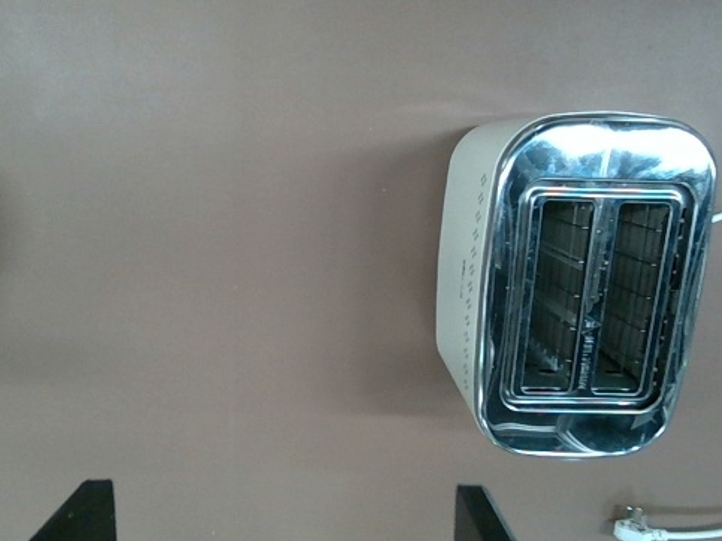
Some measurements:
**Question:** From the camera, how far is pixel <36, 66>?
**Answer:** about 51.7 cm

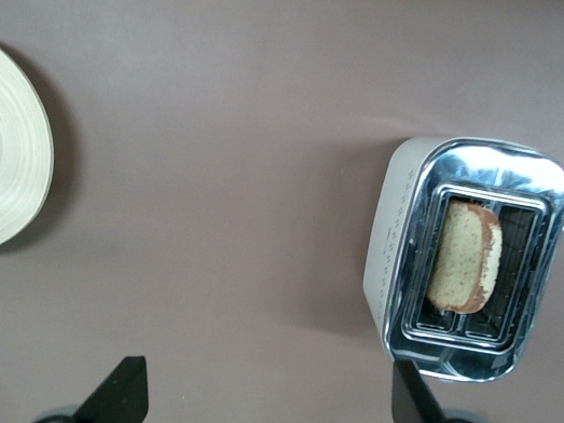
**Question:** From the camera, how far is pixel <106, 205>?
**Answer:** about 59.9 cm

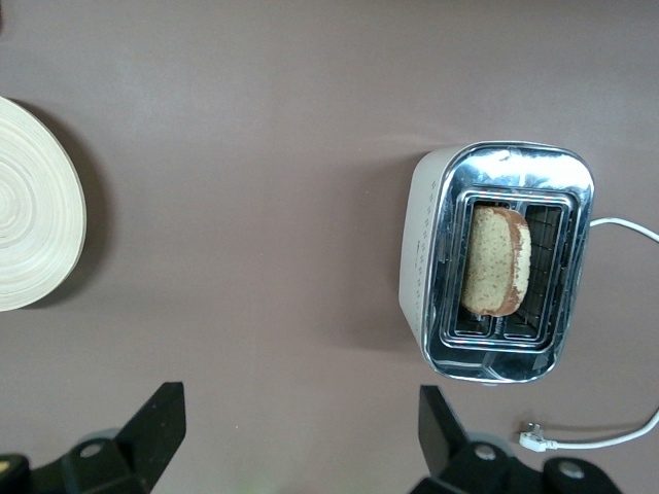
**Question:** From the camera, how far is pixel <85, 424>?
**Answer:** about 63.1 cm

